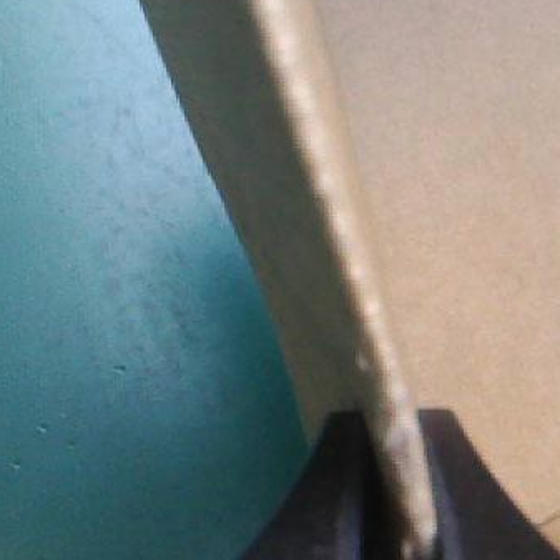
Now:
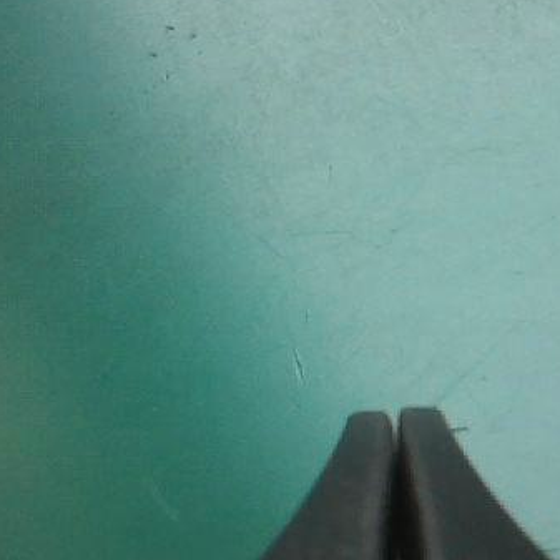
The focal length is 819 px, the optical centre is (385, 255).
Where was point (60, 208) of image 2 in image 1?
out of view
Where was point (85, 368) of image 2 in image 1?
out of view
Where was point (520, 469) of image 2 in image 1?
out of view
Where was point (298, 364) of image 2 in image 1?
out of view
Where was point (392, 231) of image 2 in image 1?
out of view
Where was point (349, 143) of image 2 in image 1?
out of view
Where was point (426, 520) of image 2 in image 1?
on the gripper
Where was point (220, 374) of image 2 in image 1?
out of view
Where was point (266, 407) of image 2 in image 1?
out of view
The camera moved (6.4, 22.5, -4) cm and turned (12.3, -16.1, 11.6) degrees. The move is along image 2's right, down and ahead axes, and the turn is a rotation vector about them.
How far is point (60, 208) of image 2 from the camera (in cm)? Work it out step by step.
Match in image 1: out of view, so can't triangulate
Depth ≈ 28.3 cm
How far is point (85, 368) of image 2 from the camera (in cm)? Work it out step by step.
Match in image 1: out of view, so can't triangulate
Depth ≈ 25.7 cm
